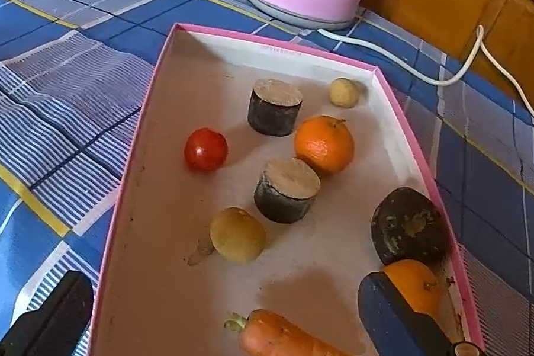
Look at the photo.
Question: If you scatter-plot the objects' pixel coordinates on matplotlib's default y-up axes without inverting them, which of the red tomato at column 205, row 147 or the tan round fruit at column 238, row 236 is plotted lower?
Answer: The red tomato

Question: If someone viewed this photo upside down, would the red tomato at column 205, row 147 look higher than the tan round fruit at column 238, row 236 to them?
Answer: No

